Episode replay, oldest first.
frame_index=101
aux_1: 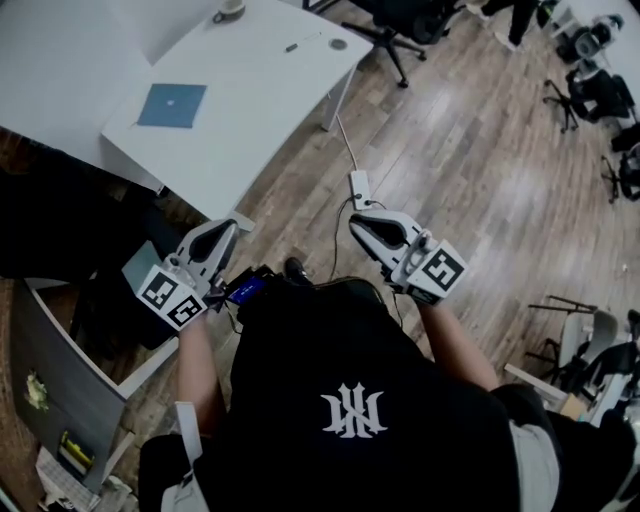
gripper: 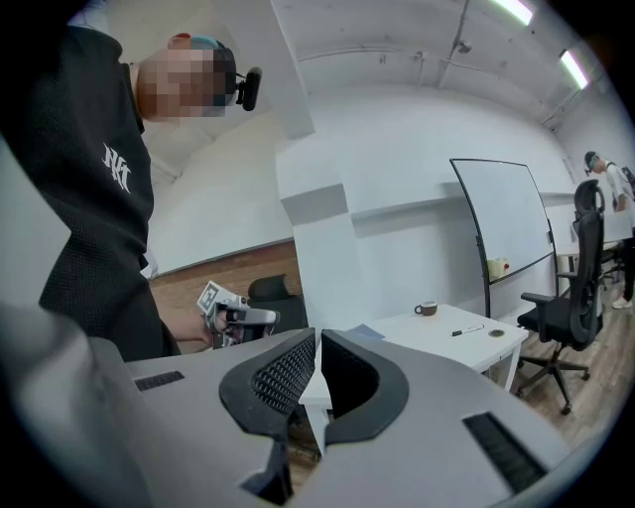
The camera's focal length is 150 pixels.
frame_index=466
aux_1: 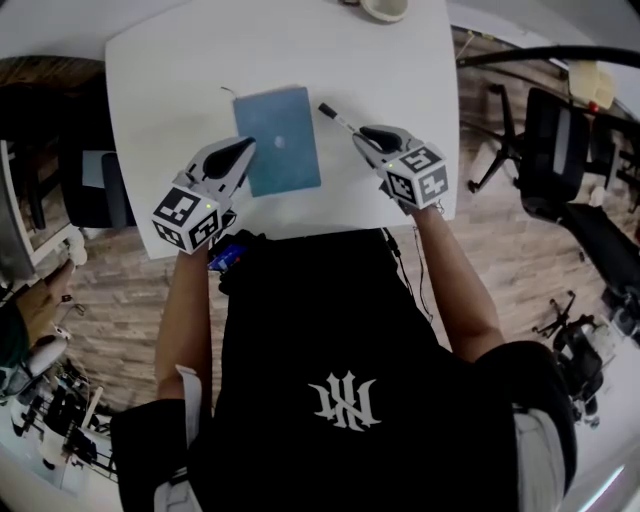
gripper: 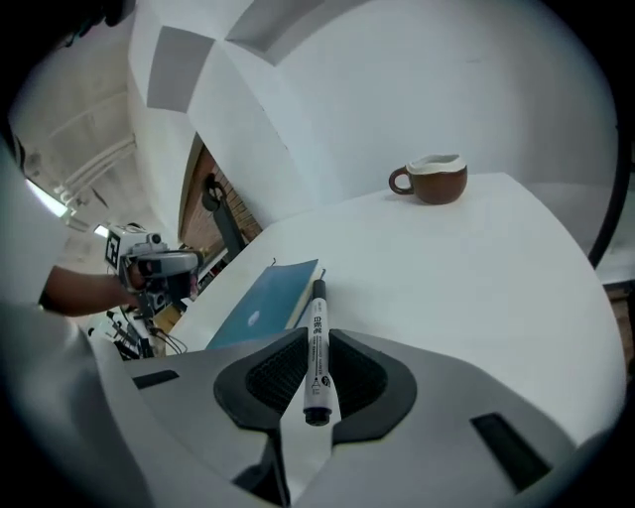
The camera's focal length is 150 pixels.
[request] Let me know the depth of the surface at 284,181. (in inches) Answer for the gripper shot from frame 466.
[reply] About 18.7 in.
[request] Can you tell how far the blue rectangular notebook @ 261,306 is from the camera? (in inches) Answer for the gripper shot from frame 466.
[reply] Roughly 8.4 in.
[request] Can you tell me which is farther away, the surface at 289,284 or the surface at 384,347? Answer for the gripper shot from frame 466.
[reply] That would be the surface at 289,284.
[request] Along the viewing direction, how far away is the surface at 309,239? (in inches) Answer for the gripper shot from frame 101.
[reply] Roughly 38.9 in.
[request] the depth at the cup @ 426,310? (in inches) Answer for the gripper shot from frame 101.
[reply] Its depth is about 27.1 in.
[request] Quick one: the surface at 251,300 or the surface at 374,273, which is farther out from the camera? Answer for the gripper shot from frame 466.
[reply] The surface at 251,300, by depth.
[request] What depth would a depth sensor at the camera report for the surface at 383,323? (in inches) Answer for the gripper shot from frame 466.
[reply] The depth is 4.8 in.
